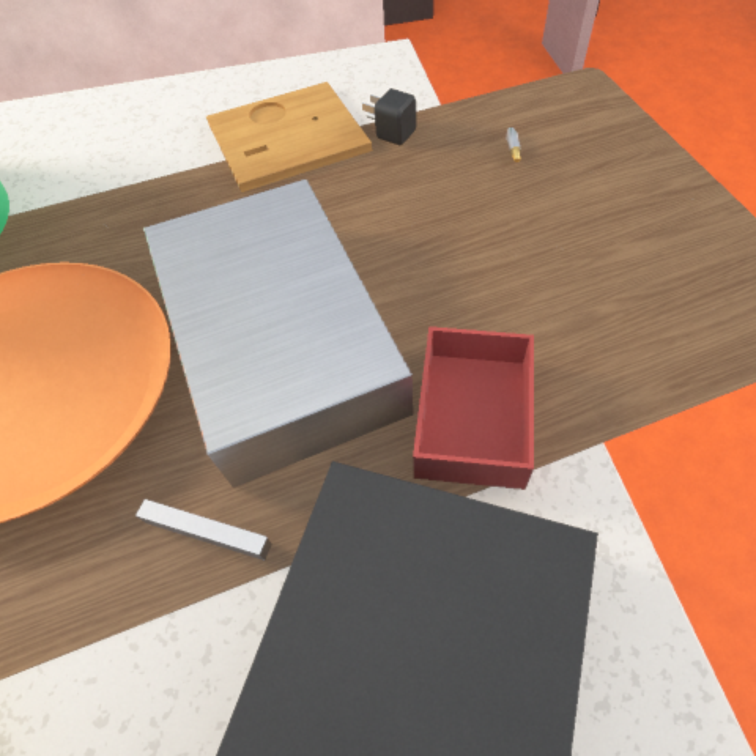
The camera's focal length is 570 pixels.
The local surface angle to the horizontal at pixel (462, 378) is 0 deg.
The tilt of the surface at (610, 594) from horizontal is 0 deg.
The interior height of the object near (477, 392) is 3 centimetres.
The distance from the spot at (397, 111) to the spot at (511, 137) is 9 centimetres.
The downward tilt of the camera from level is 58 deg.
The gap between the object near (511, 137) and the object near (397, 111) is 8 centimetres.
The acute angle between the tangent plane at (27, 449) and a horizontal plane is 0 deg.
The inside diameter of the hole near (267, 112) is 3 centimetres.
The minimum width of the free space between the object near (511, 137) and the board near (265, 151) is 11 centimetres.
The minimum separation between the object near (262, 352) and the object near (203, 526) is 2 centimetres.
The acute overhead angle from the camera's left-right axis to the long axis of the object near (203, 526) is 18 deg.
